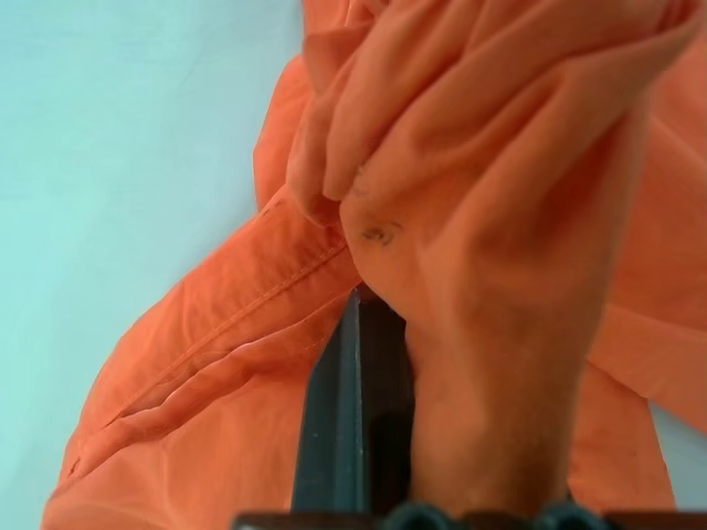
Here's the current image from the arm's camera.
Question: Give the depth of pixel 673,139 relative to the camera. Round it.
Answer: 14 centimeters.

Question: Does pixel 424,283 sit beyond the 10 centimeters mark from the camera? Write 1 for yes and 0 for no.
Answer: 0

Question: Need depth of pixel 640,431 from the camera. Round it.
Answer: 15 centimeters, roughly.

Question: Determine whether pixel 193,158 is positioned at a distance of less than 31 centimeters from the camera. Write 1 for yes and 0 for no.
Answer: 1

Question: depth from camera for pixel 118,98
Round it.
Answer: Somewhere near 22 centimeters.

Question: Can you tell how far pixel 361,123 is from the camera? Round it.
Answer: The depth is 7 centimeters.

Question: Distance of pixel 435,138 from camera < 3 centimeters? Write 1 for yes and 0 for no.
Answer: 0

